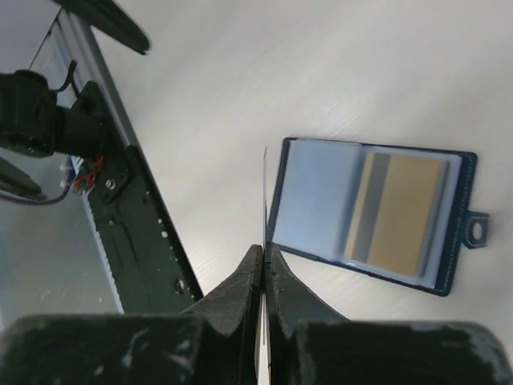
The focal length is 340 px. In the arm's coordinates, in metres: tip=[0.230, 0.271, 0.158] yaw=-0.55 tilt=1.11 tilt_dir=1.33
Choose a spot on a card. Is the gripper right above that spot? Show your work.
Card: at (263, 192)
Spot straight below the gripper: (356, 255)
Gap right in the picture ≈ -0.094 m
Gap up in the picture ≈ 0.061 m
Picture right, in the arm's axes = (cos(yaw), sin(yaw)) = (cos(-0.55), sin(-0.55)) = (0.853, -0.523)
Picture up, in the arm's axes = (-sin(yaw), cos(yaw)) = (0.523, 0.853)
Move = gap right · picture right + gap up · picture up = -0.094 · (0.853, -0.523) + 0.061 · (0.523, 0.853) = (-0.048, 0.101) m
New position = tip + move = (0.230, 0.271) + (-0.048, 0.101) = (0.182, 0.372) m
Length of the move = √((-0.048)² + 0.101²) = 0.112 m
Lined up (within 0.02 m)? 0.112 ≥ 0.02, so no
